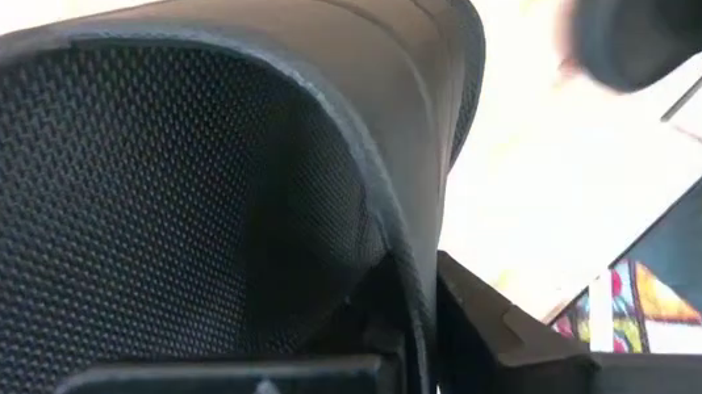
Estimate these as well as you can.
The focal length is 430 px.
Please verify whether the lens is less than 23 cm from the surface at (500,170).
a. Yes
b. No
b. No

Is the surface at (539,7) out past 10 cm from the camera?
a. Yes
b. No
a. Yes

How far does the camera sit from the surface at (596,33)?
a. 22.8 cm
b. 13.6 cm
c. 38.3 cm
a. 22.8 cm

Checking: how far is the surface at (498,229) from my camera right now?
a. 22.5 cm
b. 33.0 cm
b. 33.0 cm

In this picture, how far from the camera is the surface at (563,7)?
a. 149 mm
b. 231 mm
b. 231 mm

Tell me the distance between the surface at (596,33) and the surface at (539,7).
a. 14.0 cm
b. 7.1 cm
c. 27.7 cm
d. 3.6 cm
d. 3.6 cm

